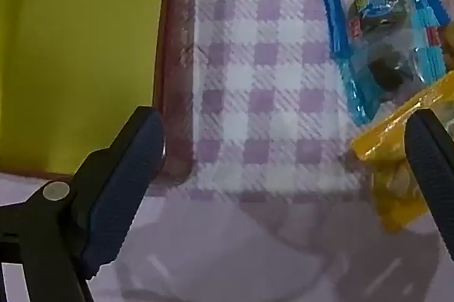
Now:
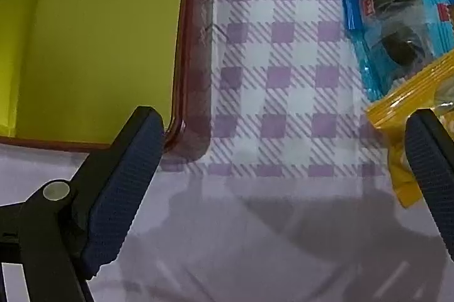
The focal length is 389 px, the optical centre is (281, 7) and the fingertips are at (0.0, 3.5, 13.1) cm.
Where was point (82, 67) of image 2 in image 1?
[63, 86]
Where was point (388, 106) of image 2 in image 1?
[375, 136]
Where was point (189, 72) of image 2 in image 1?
[169, 94]
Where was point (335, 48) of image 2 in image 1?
[320, 71]
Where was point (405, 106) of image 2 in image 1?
[392, 134]
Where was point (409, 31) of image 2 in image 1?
[397, 56]
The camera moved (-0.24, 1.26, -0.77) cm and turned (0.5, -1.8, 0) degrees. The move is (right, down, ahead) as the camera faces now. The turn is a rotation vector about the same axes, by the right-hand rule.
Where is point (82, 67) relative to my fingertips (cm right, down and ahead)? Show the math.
In image 1: (63, 86)
Lens distortion: too large to triangulate
Depth ≈ 21.1 cm
Right of the camera ≈ -12.0 cm
Down from the camera ≈ 3.6 cm
From the fingertips = (right, down, depth) - fingertips = (-12.0, 3.6, 21.1) - (0.0, 3.5, 13.1) = (-12.0, 0.1, 8.0) cm
Would closing now pinch that exact spot? no
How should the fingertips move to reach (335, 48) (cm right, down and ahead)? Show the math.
In image 1: (320, 71)
Lens distortion: small
With the camera's turn undone = (320, 71) rotated by (-0.5, 1.8, 0) degrees = (332, 75)
Parallax in y = 75 - 48 = 27 px
Pixels from centre = 75 - 7 = 68 px
Depth = (focal length * move down - pixels from centre * move ahead) / parallax = (389 * 1.26 - 68 * (-0.77)) / 27 = (490.14 - (-52.36)) / 27 = 542.5 / 27 = 20.1 cm
Right of the camera = (x - centre x) * depth / focal length = (335 - 281) * 20.1 / 389 = 2.8 cm
Down from the camera = (y - centre y) * depth / focal length = (48 - 7) * 20.1 / 389 = 2.1 cm
From the fingertips = (right, down, depth) - fingertips = (2.8, 2.1, 20.1) - (0.0, 3.5, 13.1) = (2.8, -1.4, 7.0) cm
Would closing now pinch that exact spot? no
